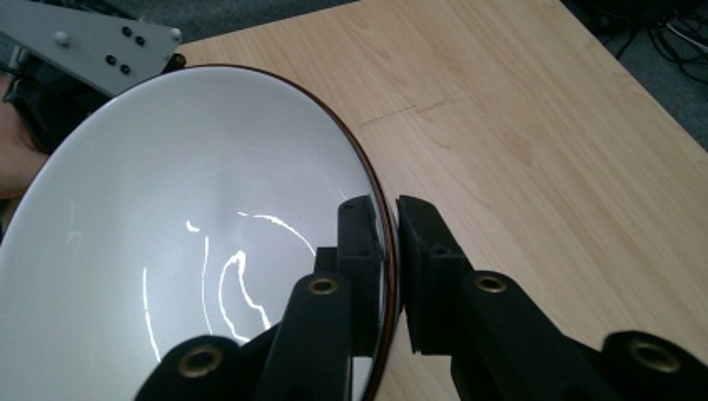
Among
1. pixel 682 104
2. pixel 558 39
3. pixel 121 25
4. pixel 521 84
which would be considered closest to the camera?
pixel 121 25

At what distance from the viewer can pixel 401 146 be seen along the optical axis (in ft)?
1.081

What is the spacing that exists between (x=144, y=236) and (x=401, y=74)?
285mm

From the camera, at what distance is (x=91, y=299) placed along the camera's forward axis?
0.471 feet

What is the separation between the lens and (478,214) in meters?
0.308

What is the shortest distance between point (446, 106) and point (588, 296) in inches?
8.07

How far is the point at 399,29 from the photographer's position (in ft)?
1.276

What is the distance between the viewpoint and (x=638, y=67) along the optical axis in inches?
51.35

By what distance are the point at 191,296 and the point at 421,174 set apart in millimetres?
215

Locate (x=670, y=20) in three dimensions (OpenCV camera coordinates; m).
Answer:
(1.189, -0.673, 1.356)

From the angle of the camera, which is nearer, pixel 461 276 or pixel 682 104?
pixel 461 276

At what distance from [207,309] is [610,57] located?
1.554ft

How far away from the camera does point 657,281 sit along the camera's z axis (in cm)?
29.7

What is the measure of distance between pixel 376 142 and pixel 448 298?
0.867ft

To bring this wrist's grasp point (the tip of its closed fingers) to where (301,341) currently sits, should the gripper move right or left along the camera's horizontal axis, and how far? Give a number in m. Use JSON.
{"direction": "left", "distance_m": 0.017}

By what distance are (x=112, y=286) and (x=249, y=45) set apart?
0.926 ft

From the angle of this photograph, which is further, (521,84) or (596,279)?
(521,84)

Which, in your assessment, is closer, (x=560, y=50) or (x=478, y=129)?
(x=478, y=129)

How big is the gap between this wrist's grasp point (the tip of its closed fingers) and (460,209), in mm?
213

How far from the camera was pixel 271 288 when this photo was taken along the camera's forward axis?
0.165m

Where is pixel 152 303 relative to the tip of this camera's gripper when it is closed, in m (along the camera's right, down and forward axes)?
(-0.098, 0.039, 0.048)

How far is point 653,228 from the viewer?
0.317 meters

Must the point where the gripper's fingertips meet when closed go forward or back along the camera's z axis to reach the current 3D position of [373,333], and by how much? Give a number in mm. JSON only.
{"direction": "back", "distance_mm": 38}

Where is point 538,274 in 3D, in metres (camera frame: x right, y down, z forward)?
(0.149, 0.060, 0.291)

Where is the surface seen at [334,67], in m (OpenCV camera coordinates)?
(-0.018, -0.132, 0.361)

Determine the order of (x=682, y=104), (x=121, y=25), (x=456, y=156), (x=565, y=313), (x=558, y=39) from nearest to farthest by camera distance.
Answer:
(x=121, y=25) < (x=565, y=313) < (x=456, y=156) < (x=558, y=39) < (x=682, y=104)

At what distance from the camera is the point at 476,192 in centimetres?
31.7
